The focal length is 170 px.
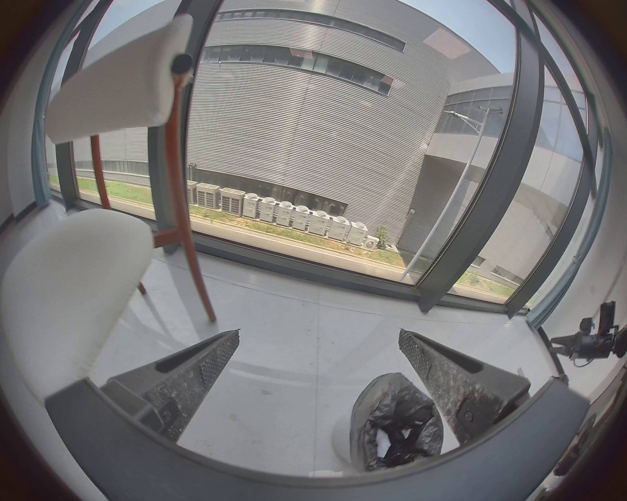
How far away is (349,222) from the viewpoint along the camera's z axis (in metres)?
0.78

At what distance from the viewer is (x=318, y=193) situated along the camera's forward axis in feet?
2.33

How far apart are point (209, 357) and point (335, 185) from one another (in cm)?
72.4

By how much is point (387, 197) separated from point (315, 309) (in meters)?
0.59

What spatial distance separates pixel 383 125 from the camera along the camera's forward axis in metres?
0.55

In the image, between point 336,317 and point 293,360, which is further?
point 336,317

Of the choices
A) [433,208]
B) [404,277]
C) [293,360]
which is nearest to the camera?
[293,360]

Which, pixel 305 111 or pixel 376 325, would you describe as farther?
pixel 376 325

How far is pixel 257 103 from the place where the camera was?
507 millimetres

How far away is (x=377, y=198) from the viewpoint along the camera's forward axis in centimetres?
71.5

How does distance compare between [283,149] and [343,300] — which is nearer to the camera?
[283,149]

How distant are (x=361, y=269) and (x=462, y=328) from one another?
84.2cm

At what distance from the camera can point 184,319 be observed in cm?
50.2

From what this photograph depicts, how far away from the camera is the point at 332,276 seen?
85.4 centimetres

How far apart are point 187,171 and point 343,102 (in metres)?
0.74

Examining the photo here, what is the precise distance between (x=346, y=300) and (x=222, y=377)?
24.40 inches

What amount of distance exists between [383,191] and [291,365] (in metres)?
0.78

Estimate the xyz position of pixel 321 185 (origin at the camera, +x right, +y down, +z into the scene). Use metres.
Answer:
(0.034, -0.278, 0.693)

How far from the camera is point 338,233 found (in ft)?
2.67

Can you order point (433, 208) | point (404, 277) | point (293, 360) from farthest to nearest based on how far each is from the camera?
point (404, 277)
point (433, 208)
point (293, 360)

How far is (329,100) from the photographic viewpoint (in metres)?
0.51

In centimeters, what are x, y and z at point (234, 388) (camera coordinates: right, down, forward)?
(-23.6, 41.3, 39.6)

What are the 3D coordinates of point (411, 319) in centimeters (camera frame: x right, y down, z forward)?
(54.2, 37.9, 81.9)
